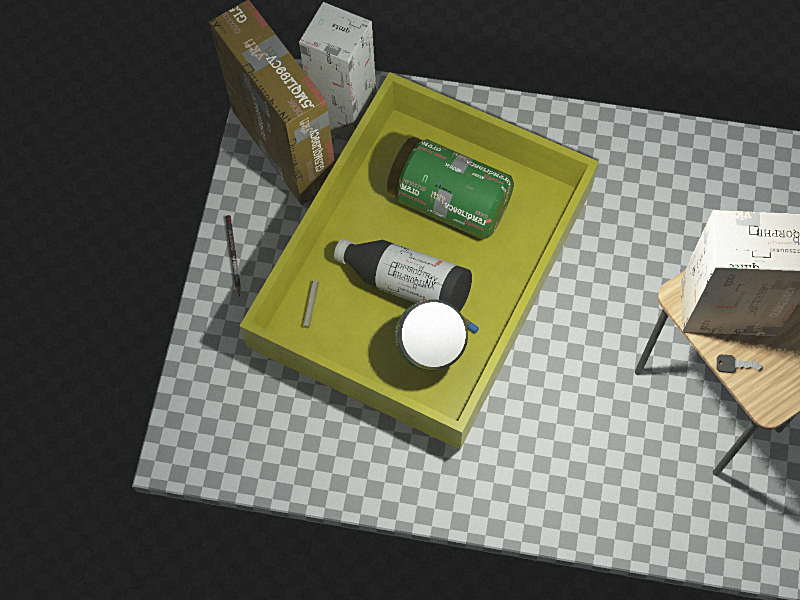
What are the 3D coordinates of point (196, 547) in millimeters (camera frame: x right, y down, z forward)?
(-350, 426, 2237)

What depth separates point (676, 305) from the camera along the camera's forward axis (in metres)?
1.403

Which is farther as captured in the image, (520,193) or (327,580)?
(327,580)

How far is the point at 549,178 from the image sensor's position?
68.07 inches

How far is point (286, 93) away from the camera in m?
1.540

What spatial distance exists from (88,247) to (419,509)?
1136mm

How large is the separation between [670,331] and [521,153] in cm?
30.3

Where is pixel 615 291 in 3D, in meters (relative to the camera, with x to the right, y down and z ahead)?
(0.276, -0.011, 1.669)

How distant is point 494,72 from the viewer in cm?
258.8

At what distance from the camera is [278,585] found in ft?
7.252

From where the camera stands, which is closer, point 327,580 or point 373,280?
point 373,280

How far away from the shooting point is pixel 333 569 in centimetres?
221.9

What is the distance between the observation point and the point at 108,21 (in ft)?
8.691

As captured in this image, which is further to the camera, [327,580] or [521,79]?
[521,79]

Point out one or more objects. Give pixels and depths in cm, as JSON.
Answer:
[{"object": "pencil", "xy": [233, 253], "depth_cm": 169.1}, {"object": "box", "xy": [274, 100], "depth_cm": 153.7}]

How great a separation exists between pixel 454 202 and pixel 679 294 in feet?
1.134

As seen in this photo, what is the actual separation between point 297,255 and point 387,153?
208 millimetres

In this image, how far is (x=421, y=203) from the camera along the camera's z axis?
1655mm
